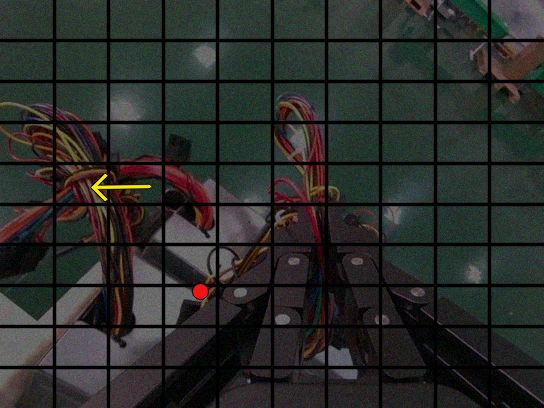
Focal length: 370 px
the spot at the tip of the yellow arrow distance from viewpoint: 0.246m.
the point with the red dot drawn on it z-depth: 0.272m.
